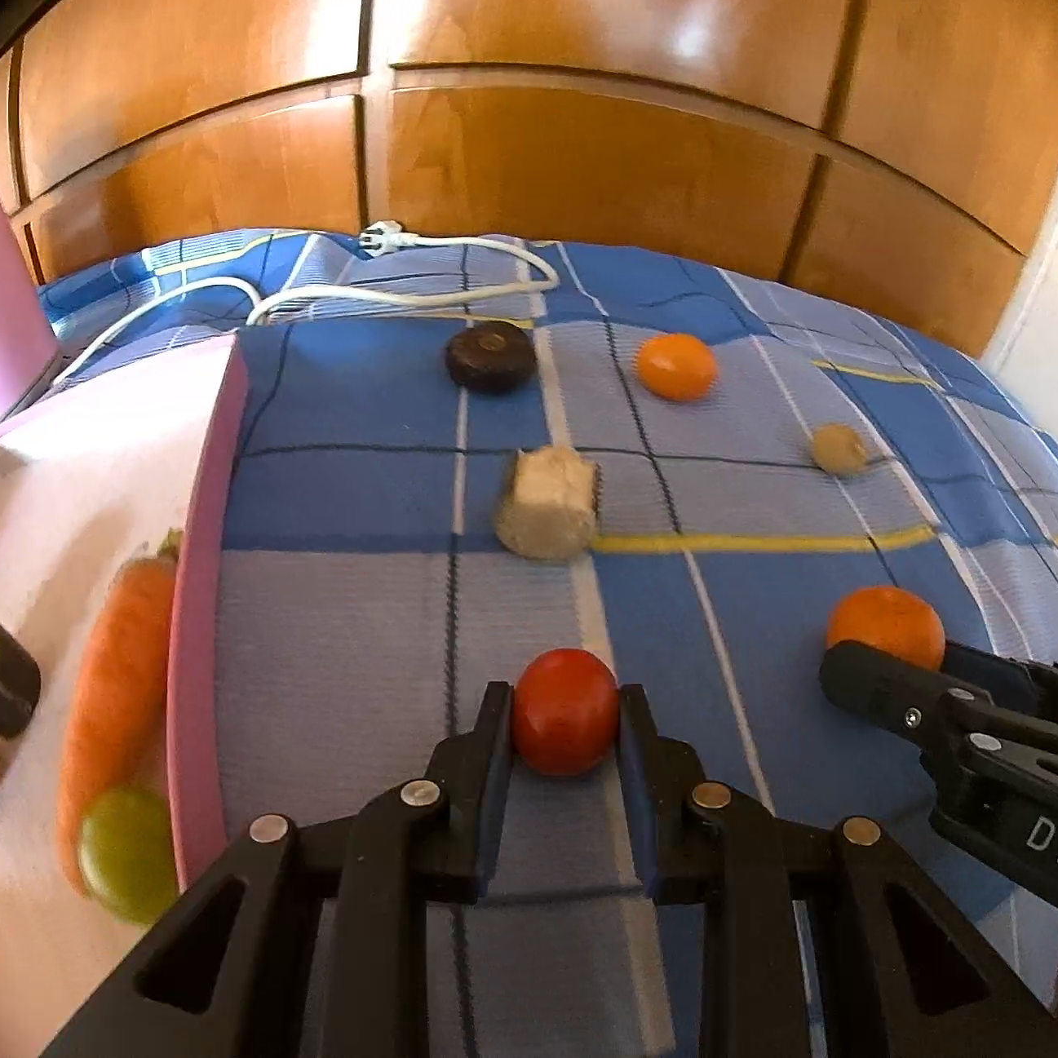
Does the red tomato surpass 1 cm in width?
Yes
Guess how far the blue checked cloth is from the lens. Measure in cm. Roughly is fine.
Around 18 cm
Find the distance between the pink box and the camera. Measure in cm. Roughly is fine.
Around 11 cm
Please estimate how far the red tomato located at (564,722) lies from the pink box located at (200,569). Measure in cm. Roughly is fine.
Around 11 cm
